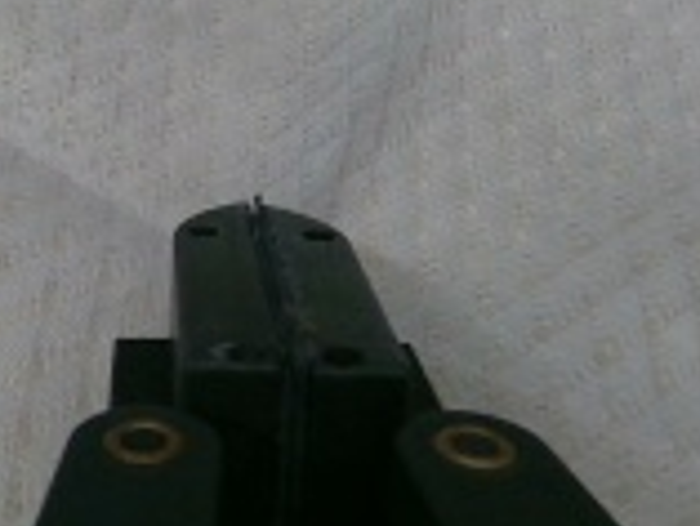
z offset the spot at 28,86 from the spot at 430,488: 8.1 cm
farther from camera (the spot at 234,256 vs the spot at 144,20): The spot at 144,20
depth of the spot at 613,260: 16.0 cm
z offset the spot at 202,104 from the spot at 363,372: 8.0 cm
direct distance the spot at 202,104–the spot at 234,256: 6.7 cm
